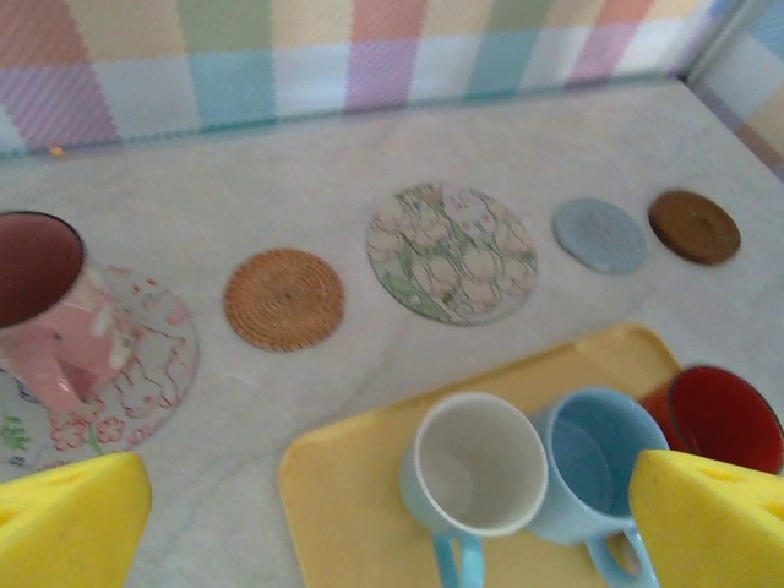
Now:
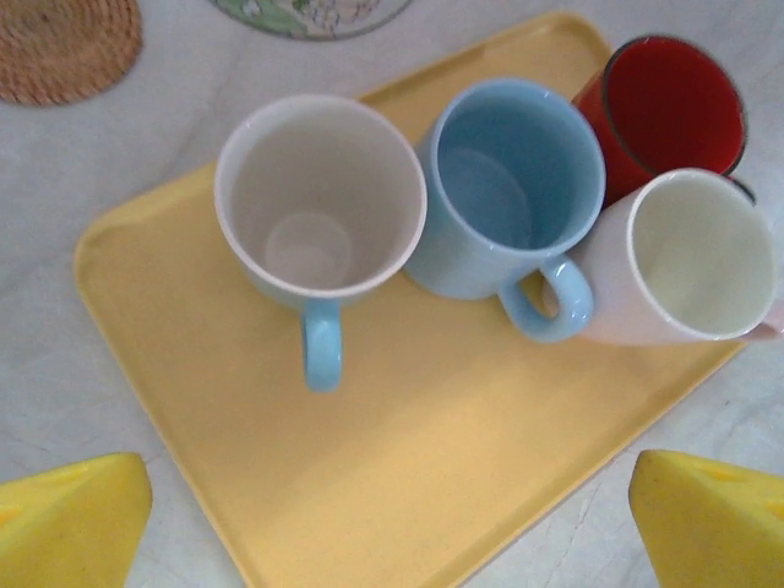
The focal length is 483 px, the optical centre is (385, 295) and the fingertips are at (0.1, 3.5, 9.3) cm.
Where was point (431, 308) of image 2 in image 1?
[534, 546]
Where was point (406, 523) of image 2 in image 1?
out of view
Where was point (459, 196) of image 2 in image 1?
[564, 466]
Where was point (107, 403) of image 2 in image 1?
[276, 581]
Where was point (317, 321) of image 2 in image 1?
[466, 549]
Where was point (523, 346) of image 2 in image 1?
out of view
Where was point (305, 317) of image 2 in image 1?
[448, 541]
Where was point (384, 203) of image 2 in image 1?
[510, 466]
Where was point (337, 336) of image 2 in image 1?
[480, 564]
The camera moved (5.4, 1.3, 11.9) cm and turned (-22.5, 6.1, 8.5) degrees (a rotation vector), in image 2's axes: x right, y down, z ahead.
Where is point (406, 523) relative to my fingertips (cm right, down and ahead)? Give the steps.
Match in image 1: out of view, so can't triangulate
Estimated depth ≈ 26.7 cm
Right of the camera = (x − centre x) × depth / focal length = (406 − 385) × 26.7 / 483 = 1.2 cm
Down from the camera = (y − centre y) × depth / focal length = (523 − 295) × 26.7 / 483 = 12.6 cm
From the fingertips = (right, down, depth) − fingertips = (1.2, 12.6, 26.7) − (0.1, 3.5, 9.3) = (1.1, 9.1, 17.4) cm
Between the fingers? no
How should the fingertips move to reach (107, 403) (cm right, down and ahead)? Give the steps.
Match in image 1: (276, 581)
Lens distortion: small
Corrected for the turn = (276, 581) rotated by (22.5, -6.1, -8.5) degrees = (265, 383)
Disparity in x = 265 − 107 = 158 px
Pixels from centre = 265 − 385 = -120 px
Depth = (focal length × move right − pixels from centre × move ahead) / disparity = (483 × 5.4 − (-120) × 11.9) / 158 = (2608.2 − (-1428)) / 158 = 4036.2 / 158 = 25.5 cm
Right of the camera ≈ -14.8 cm
Down from the camera ≈ 5.8 cm
From the fingertips = (right, down, depth) − fingertips = (-14.8, 5.8, 25.5) − (0.1, 3.5, 9.3) = (-14.9, 2.3, 16.2) cm
Between the fingers? no
